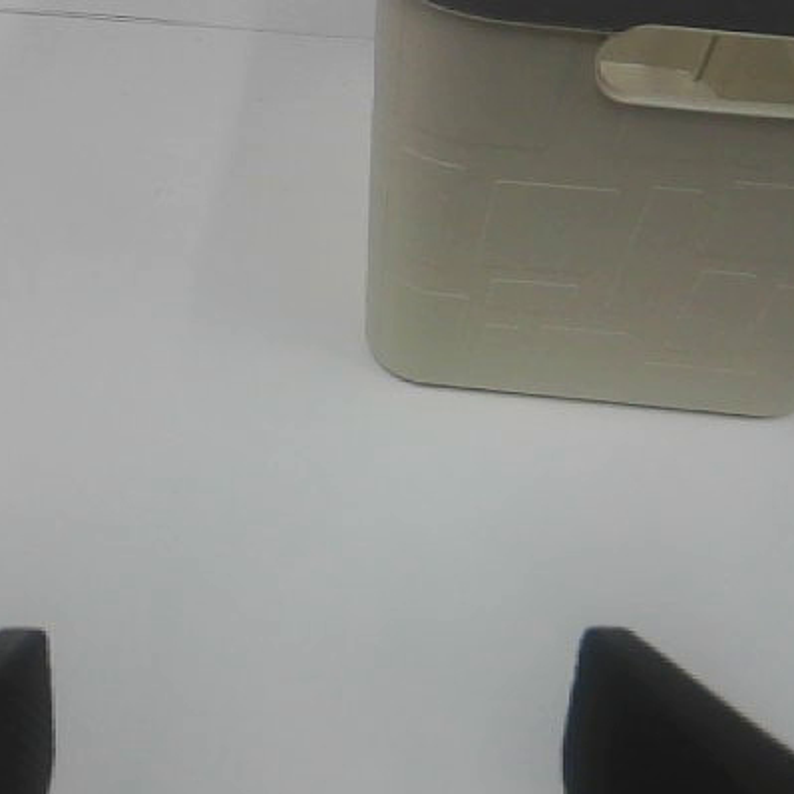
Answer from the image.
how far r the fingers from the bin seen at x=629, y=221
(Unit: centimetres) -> Roughly 30.3 centimetres.
